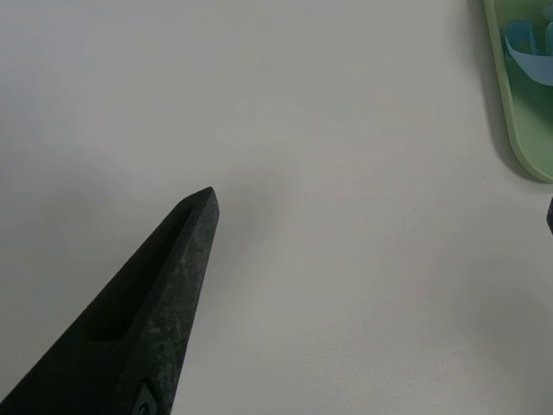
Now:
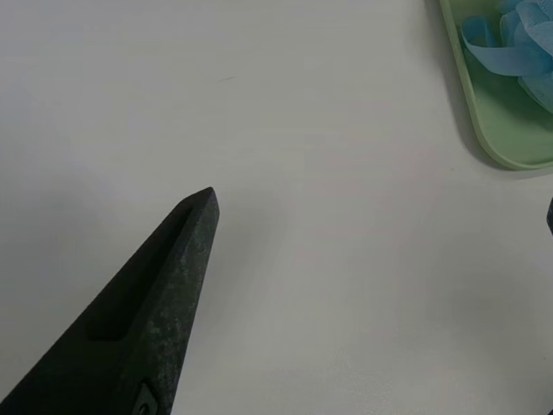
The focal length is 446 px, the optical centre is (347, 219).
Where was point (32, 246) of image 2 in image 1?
[51, 224]
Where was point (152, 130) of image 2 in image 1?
[180, 113]
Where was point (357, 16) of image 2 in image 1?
[398, 10]
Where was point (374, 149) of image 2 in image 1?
[405, 150]
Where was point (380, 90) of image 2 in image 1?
[416, 90]
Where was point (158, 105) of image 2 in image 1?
[188, 87]
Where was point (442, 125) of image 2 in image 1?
[476, 131]
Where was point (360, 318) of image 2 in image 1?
[379, 322]
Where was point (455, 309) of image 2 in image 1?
[475, 320]
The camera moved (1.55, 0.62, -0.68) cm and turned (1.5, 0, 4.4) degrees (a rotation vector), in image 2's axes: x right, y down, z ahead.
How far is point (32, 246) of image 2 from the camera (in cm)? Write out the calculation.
In image 1: (51, 224)
Lens distortion: small
Without the rotation = (51, 224) rotated by (-1.5, 0, -4.4) degrees = (52, 258)
Parallax in x = 52 - 32 = 20 px
Pixels from centre = 52 - 347 = -295 px
Depth = (focal length * move right - pixels from centre * move ahead) / parallax = (446 * 1.55 - (-295) * (-0.68)) / 20 = (691.3 - 200.6) / 20 = 490.7 / 20 = 24.5 cm
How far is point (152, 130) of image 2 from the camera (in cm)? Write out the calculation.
In image 1: (180, 113)
Lens distortion: small
Without the rotation = (180, 113) rotated by (-1.5, 0, -4.4) degrees = (174, 138)
Parallax in x = 174 - 152 = 22 px
Pixels from centre = 174 - 347 = -173 px
Depth = (focal length * move right - pixels from centre * move ahead) / parallax = (446 * 1.55 - (-173) * (-0.68)) / 22 = (691.3 - 117.64) / 22 = 573.66 / 22 = 26.1 cm
